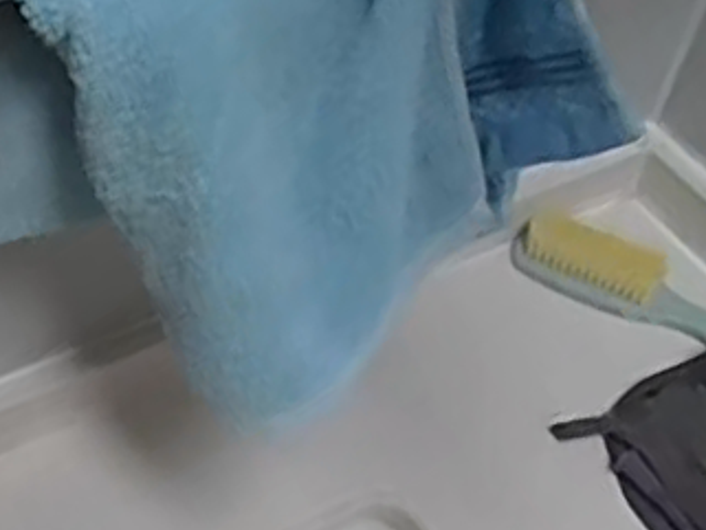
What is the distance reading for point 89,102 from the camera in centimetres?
33.6

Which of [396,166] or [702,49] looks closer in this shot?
[396,166]

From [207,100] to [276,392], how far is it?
4.67 inches

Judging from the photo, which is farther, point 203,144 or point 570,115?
point 570,115

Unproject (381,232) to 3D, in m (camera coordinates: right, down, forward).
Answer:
(0.009, -0.011, 0.420)

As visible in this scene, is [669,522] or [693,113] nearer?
[669,522]

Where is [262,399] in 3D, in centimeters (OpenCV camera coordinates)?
(-3.1, 4.6, 41.8)

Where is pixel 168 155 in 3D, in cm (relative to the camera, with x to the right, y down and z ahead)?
(-5.4, -3.2, 35.3)

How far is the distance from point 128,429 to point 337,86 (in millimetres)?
293

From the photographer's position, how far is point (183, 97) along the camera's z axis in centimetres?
34.0

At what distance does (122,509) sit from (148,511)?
1.4 cm

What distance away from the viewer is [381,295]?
44.0cm

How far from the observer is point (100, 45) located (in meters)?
0.323

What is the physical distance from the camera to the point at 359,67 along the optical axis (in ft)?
1.232

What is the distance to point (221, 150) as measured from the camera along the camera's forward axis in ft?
1.169

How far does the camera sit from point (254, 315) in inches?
15.57

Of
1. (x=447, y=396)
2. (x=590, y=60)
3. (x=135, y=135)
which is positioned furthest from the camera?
(x=447, y=396)

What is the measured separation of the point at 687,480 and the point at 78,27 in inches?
17.07

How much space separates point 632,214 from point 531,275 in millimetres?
95

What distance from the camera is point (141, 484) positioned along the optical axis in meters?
0.614

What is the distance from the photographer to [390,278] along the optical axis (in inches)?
17.33

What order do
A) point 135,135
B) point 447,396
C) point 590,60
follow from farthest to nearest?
point 447,396 → point 590,60 → point 135,135

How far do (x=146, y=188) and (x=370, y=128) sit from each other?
7.5 cm
